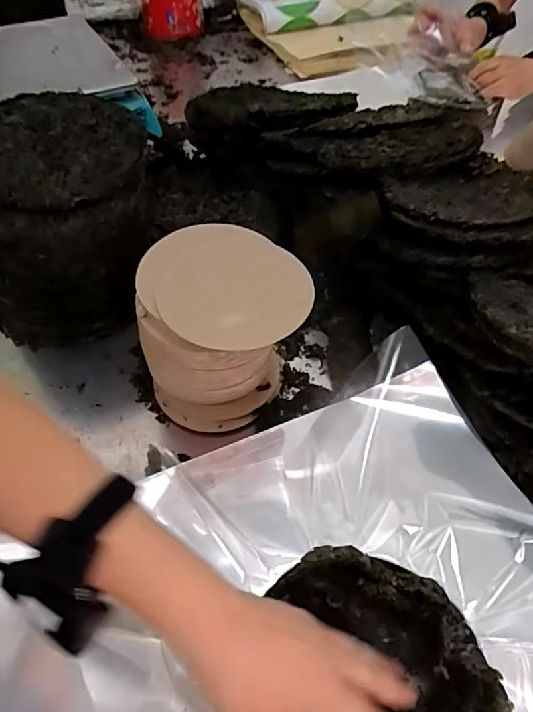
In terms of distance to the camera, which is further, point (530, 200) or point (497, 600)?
point (530, 200)

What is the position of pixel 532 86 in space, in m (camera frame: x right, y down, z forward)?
(0.472, -0.480, 0.919)

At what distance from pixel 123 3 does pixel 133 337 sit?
114.0 centimetres

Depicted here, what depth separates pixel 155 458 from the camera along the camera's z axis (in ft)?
1.689

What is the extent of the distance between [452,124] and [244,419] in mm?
488

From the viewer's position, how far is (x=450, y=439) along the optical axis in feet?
1.681

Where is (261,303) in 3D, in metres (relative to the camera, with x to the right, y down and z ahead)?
(-0.005, -0.045, 0.429)

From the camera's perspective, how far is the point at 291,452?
50.5 cm

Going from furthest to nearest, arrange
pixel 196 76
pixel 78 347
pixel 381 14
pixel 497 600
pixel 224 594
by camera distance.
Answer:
pixel 381 14, pixel 196 76, pixel 78 347, pixel 497 600, pixel 224 594

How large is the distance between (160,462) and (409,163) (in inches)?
16.95

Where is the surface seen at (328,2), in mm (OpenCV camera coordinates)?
(160, -922, 1333)

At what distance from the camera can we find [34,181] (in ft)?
1.650

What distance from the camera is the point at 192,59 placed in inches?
47.79

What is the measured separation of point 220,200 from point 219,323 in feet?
1.457

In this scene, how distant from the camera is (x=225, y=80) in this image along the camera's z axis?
1.182 m

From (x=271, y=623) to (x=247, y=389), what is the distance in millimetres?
270

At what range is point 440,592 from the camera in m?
0.370

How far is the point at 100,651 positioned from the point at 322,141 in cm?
63.4

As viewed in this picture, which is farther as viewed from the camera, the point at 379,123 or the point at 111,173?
the point at 379,123

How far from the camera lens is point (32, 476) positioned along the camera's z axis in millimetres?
268

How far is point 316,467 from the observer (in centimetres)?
45.1

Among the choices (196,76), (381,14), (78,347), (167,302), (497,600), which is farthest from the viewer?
(381,14)

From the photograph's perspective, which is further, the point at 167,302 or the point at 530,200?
the point at 530,200
